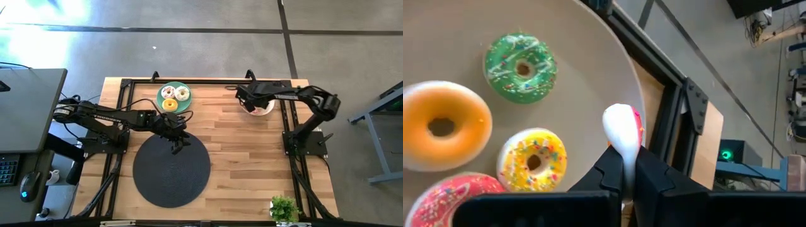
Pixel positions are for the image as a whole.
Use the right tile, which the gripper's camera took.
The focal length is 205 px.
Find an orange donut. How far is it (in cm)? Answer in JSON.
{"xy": [442, 125], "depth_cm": 12.1}
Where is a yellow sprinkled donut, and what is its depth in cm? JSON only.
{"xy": [532, 160], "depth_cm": 15.5}
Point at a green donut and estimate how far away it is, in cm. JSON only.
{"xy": [521, 67], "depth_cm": 15.4}
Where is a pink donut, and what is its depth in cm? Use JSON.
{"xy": [457, 192], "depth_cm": 11.4}
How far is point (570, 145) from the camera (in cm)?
18.2
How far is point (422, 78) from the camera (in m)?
0.120
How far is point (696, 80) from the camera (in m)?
2.159
